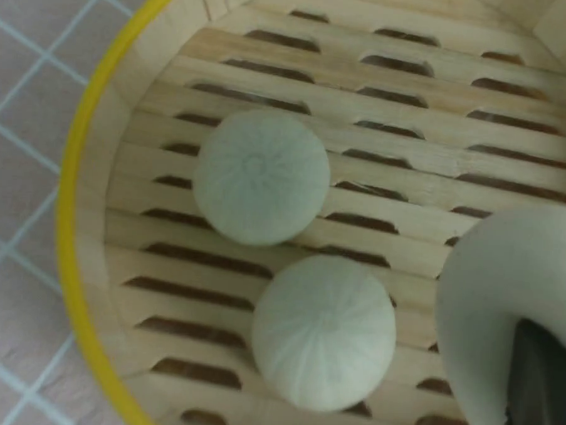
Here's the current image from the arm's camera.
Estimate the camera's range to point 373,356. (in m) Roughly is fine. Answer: The camera is 0.19 m from point 373,356.
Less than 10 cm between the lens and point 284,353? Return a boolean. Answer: false
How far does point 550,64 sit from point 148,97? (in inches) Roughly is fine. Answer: 7 in
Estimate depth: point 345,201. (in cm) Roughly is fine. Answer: Approximately 23 cm.
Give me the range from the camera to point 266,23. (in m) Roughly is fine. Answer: Estimated at 0.25 m.
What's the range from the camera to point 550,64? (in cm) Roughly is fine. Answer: About 24 cm.
